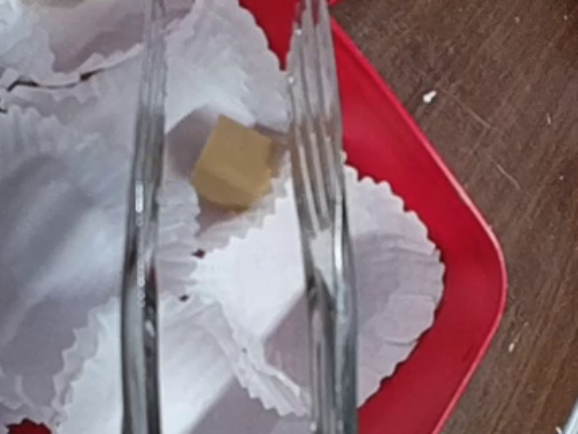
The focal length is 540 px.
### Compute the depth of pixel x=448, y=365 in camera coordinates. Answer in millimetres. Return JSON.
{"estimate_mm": 144}

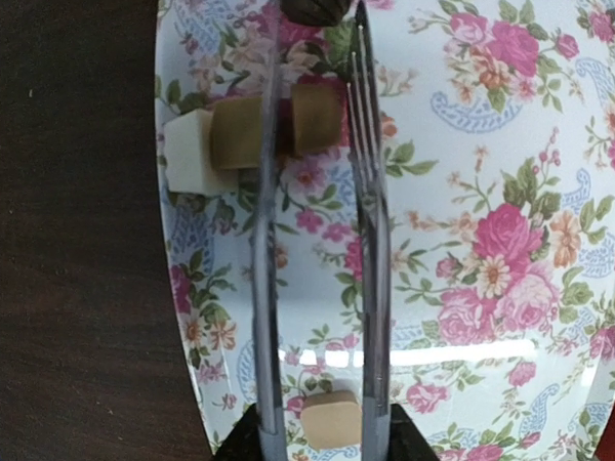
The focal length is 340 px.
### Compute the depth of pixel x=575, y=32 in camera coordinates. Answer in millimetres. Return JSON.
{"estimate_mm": 107}

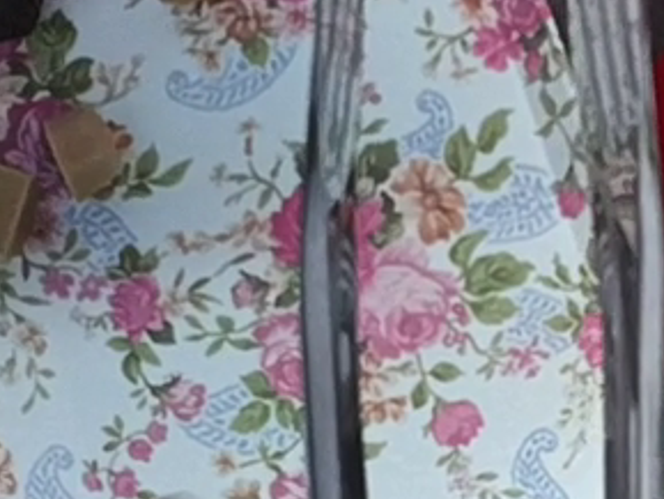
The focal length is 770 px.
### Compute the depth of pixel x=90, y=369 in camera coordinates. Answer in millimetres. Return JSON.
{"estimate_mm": 218}

